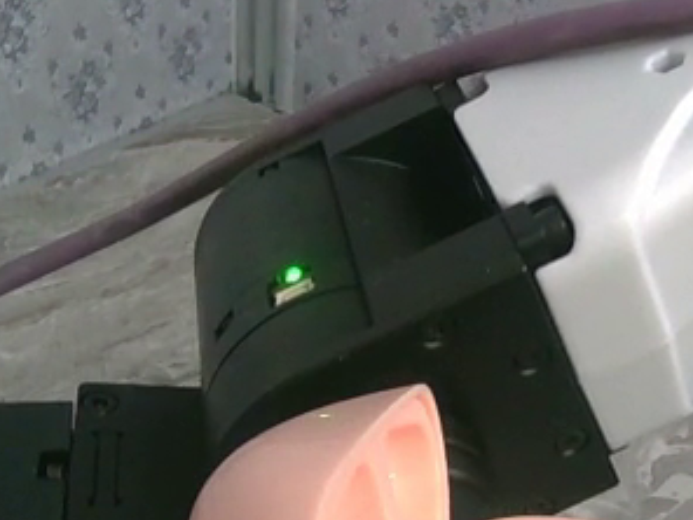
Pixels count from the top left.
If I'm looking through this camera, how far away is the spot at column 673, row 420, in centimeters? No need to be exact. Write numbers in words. sixteen centimetres
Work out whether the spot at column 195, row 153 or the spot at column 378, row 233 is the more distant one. the spot at column 195, row 153
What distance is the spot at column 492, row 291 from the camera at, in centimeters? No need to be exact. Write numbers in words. fourteen centimetres
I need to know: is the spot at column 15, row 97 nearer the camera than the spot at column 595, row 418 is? no
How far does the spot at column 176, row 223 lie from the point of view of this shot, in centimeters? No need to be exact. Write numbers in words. sixty-nine centimetres
